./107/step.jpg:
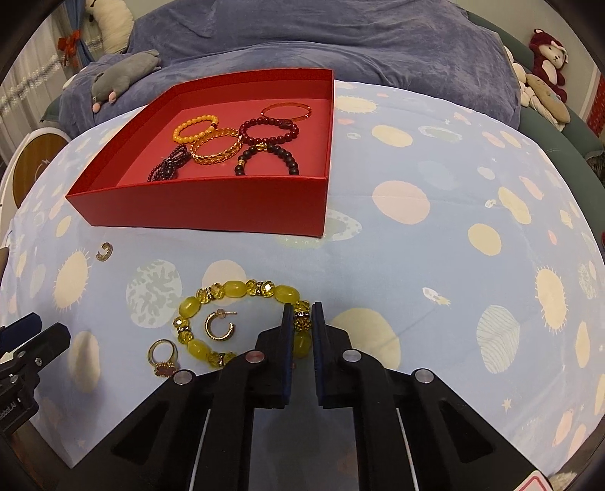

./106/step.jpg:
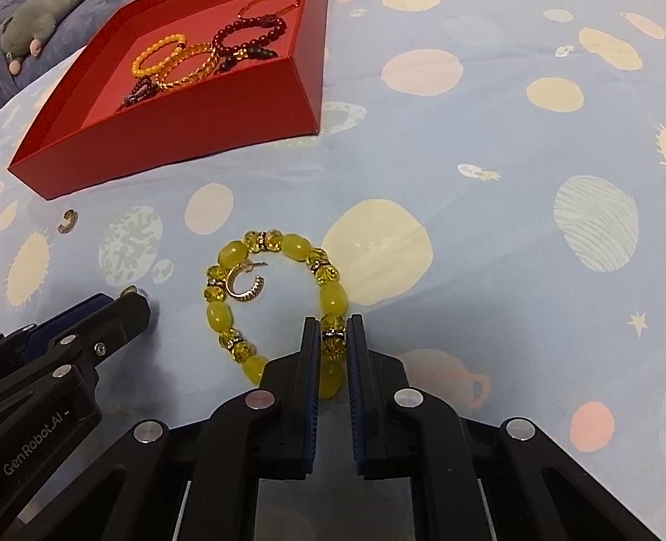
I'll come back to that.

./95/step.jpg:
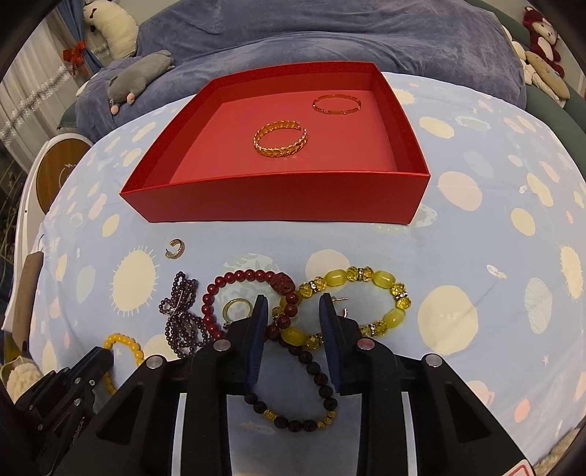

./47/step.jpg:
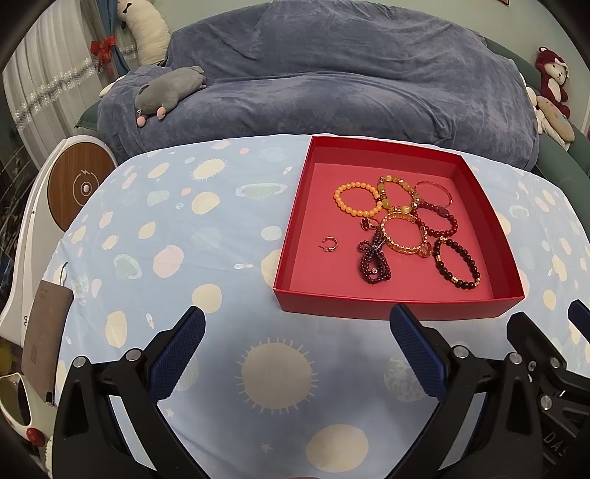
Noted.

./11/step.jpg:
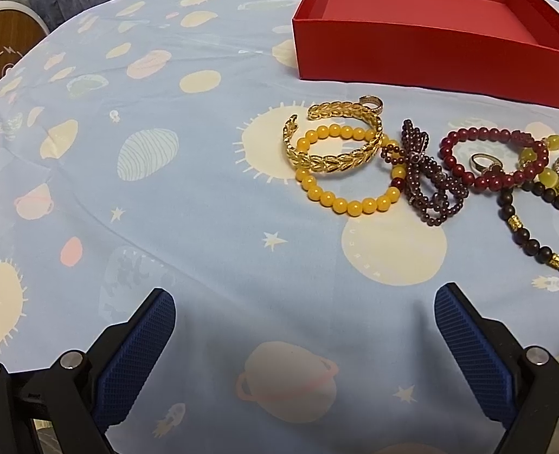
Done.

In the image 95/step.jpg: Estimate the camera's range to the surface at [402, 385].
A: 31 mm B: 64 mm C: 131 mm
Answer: B
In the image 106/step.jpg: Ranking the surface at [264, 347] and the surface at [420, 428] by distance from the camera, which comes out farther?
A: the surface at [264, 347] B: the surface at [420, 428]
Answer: A
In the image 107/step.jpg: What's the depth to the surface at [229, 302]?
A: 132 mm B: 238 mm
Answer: A
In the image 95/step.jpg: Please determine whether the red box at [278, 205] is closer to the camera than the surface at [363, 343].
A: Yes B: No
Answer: B
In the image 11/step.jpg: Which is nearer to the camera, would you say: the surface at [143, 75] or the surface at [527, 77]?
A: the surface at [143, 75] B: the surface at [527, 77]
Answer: B
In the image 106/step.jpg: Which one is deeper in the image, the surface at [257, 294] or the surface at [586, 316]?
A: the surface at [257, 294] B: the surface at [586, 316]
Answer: A
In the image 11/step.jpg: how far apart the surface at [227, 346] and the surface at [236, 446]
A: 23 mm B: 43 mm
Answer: B
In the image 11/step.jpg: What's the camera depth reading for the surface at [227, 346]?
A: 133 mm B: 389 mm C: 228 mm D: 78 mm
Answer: A
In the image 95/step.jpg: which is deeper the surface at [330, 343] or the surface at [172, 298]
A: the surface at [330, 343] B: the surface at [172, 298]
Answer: B
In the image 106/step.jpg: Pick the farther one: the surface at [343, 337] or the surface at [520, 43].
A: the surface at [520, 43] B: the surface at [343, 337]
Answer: A
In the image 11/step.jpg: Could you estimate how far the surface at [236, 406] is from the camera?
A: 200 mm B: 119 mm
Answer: B
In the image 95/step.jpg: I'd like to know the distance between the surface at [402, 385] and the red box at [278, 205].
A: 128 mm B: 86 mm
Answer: A
